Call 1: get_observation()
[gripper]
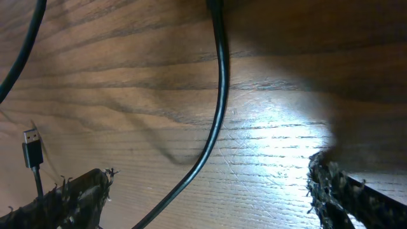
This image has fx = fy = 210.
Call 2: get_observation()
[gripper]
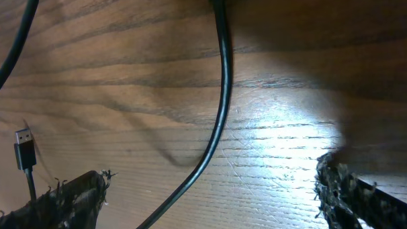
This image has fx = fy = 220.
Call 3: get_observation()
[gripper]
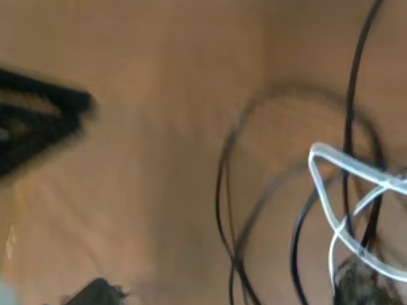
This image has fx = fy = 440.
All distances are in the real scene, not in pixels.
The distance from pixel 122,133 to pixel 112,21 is 22.0 centimeters.
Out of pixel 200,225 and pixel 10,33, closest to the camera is pixel 200,225.
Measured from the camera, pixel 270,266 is 42.8 centimeters away.
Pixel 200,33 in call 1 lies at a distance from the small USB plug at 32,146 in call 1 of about 22.7 centimeters.
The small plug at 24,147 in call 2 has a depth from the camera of 21.3 centimeters.
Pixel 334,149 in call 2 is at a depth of 8.9 centimeters.
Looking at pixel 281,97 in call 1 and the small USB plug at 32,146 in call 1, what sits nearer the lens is pixel 281,97 in call 1.
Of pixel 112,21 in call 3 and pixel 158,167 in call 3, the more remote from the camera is pixel 112,21 in call 3.
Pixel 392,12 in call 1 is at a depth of 6.4 centimeters.
